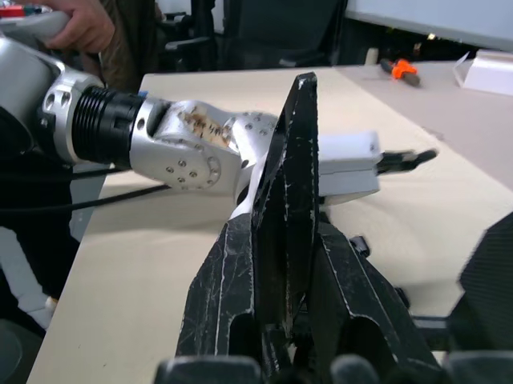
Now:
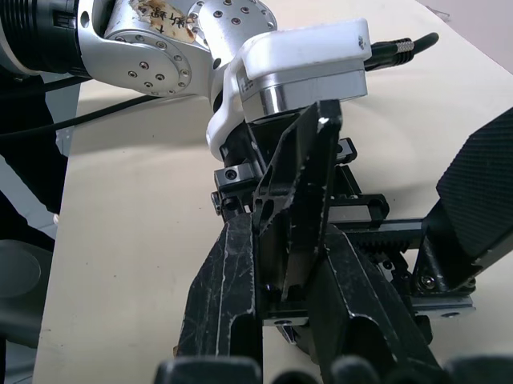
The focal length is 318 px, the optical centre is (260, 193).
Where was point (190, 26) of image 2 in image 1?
[224, 135]
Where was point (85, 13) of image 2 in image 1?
[142, 120]
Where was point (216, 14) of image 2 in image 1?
[247, 126]
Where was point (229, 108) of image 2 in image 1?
[255, 200]
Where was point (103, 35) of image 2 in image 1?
[152, 137]
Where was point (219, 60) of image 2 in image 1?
[247, 161]
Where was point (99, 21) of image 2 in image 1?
[151, 127]
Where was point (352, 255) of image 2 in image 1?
on the gripper
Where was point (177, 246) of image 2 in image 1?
hidden
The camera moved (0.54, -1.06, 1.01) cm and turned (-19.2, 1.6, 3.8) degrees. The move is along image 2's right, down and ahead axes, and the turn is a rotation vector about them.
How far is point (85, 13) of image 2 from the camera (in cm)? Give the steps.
Same point in image 1: (142, 120)
Lens distortion: too large to triangulate
Depth ≈ 17.5 cm
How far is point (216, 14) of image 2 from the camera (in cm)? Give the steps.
Same point in image 1: (247, 126)
Lens distortion: small
With the camera's turn undone = (247, 126) rotated by (19.2, -1.6, -3.8) degrees = (227, 3)
Parallax in x = 227 - 216 = 11 px
Pixels from centre = 227 - 260 = -33 px
Depth = (focal length · move right - pixels from centre · move ahead) / parallax = (318 · 0.54 - (-33) · 1.01) / 11 = (171.72 - (-33.33)) / 11 = 205.05 / 11 = 18.6 cm
